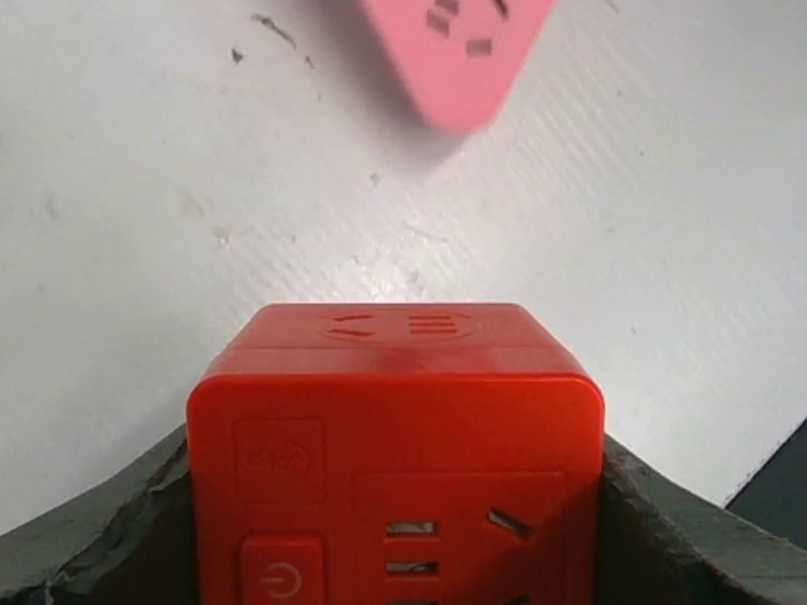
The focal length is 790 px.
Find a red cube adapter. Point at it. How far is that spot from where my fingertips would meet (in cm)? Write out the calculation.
Where the fingertips would meet: at (400, 437), depth: about 14.9 cm
Red cube adapter: at (395, 422), depth: about 10.8 cm
Forward = object depth - fingertip depth = 10.8 - 14.9 = -4.1 cm
Right of the fingertips: about 0.0 cm
Down from the fingertips: about -0.7 cm
Total distance = sqrt(forward^2 + right^2 + down^2) = sqrt((-4.1)^2 + 0.0^2 + (-0.7)^2) = 4.2 cm
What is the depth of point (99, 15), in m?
0.26
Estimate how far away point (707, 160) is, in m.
0.30
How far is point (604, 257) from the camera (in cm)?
28.9
